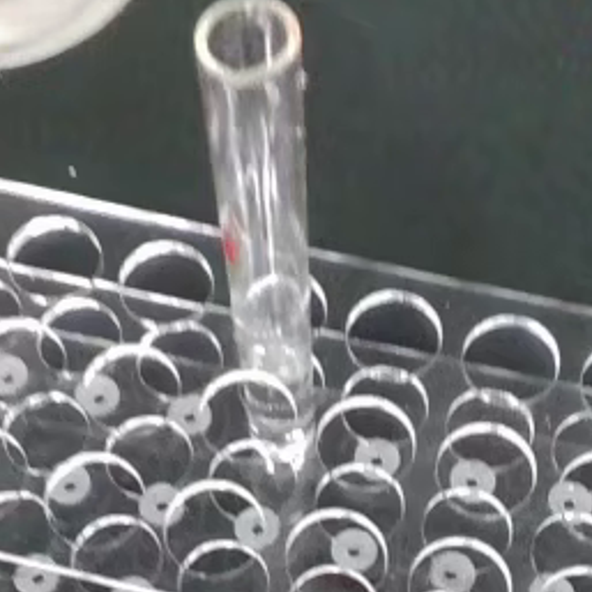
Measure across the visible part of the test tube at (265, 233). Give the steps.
True size ≈ 1.5 cm
Endpoints: (222, 238), (307, 229)
Size in pixels = √((307 - 222)² + (238 - 229)²) = 85 px
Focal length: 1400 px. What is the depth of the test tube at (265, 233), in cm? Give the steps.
Depth = focal length × true size / size in pixels = 1400 × 1.5 / 85 = 24.7 cm
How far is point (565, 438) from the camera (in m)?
0.343
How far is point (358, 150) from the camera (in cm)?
38.2
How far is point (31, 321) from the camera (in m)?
0.347
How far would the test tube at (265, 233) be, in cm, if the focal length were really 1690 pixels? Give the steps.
Depth = focal length × true size / size in pixels = 1690 × 1.5 / 85 = 29.8 cm
